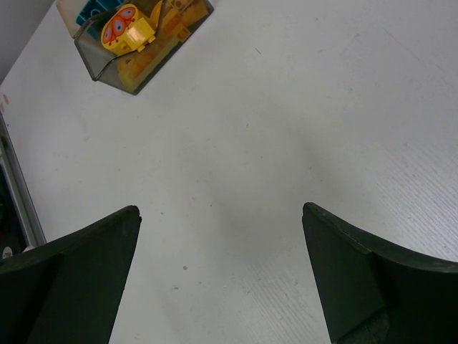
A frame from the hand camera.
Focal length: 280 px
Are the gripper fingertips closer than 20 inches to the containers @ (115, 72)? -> Yes
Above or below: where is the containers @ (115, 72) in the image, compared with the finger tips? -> Above
